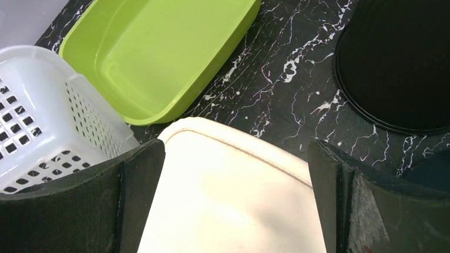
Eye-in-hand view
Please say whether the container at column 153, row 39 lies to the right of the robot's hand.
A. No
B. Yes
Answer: A
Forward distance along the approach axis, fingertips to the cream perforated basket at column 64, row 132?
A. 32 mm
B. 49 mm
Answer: B
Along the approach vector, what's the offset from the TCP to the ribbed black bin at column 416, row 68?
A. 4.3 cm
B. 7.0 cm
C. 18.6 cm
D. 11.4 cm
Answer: D
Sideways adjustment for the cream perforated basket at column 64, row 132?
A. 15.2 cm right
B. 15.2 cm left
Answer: B
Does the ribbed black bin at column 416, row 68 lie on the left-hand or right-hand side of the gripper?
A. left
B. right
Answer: B
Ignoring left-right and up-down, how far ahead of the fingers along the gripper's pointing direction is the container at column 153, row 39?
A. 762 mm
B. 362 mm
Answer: B
